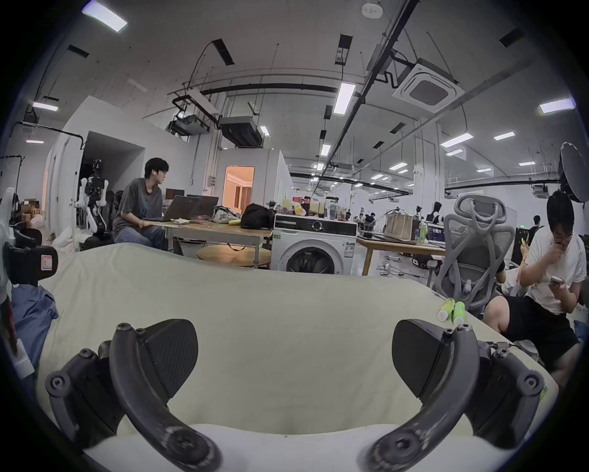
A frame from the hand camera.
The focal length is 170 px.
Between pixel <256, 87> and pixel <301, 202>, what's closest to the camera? pixel <301, 202>
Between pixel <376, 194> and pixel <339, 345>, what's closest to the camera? pixel <339, 345>
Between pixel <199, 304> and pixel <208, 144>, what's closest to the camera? pixel <199, 304>
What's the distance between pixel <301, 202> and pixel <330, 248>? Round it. approx. 0.6 m
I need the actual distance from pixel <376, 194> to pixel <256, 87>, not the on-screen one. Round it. approx. 6.8 m
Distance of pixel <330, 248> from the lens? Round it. approx. 1.2 m
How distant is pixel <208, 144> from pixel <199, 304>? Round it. approx. 6.4 m
